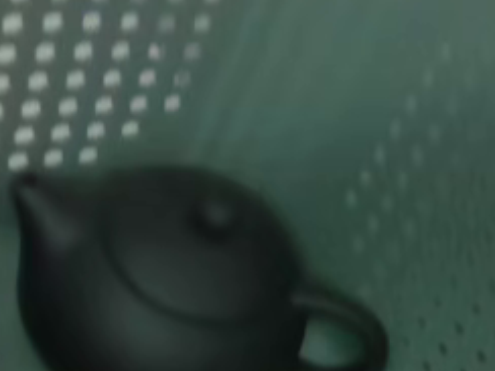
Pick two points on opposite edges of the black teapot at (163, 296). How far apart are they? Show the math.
Physical size ≈ 8.2 cm
Endpoints: (21, 304), (325, 288)
Apparent size = √((325 − 21)² + (304 − 288)²) = 304 px
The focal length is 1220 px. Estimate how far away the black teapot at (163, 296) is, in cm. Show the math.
Depth = focal length × physical size ÷ apparent size = 1220 × 8.2 ÷ 304 = 32.9 cm
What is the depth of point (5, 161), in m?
0.335
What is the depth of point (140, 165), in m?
0.362
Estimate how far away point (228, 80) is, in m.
0.359
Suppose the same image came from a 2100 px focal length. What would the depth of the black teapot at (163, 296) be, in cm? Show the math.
Depth = focal length × physical size ÷ apparent size = 2100 × 8.2 ÷ 304 = 56.6 cm
